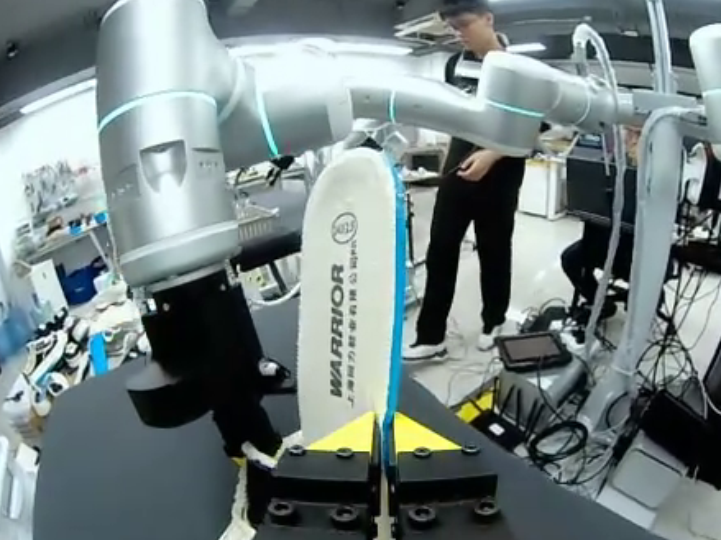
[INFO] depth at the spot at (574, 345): 1084 millimetres
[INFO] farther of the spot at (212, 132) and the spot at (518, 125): the spot at (518, 125)
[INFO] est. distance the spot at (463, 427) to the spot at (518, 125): 474 millimetres
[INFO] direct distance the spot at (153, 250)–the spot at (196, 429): 380 millimetres
